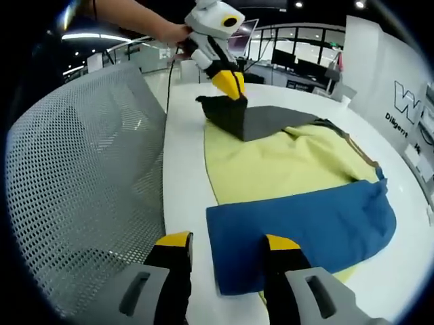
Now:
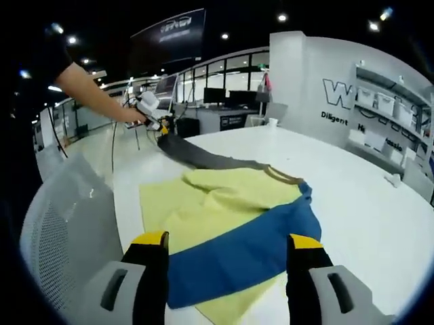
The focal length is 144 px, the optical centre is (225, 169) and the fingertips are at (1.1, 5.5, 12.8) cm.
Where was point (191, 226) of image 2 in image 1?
[273, 168]
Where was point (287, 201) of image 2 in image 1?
[370, 180]
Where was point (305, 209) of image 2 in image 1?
[383, 198]
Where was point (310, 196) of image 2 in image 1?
[386, 185]
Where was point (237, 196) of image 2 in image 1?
[333, 151]
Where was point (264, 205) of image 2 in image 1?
[354, 174]
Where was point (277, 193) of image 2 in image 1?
[362, 168]
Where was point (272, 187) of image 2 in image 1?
[357, 159]
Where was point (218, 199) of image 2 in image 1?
[311, 147]
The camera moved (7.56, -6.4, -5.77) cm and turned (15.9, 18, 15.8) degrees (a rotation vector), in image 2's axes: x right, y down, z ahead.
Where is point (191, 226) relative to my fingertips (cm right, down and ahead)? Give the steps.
In image 1: (273, 168)
Lens distortion: too large to triangulate
Estimated depth ≈ 24.7 cm
Right of the camera ≈ -6.2 cm
Down from the camera ≈ 10.6 cm
From the fingertips = (right, down, depth) - fingertips = (-6.2, 10.6, 24.7) - (1.1, 5.5, 12.8) = (-7.3, 5.1, 11.9) cm
Would closing now pinch that exact spot? no
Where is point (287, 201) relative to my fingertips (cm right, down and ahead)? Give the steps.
In image 1: (370, 180)
Lens distortion: too large to triangulate
Estimated depth ≈ 30.4 cm
Right of the camera ≈ 14.5 cm
Down from the camera ≈ 7.3 cm
From the fingertips = (right, down, depth) - fingertips = (14.5, 7.3, 30.4) - (1.1, 5.5, 12.8) = (13.4, 1.8, 17.6) cm
Would closing now pinch that exact spot? no
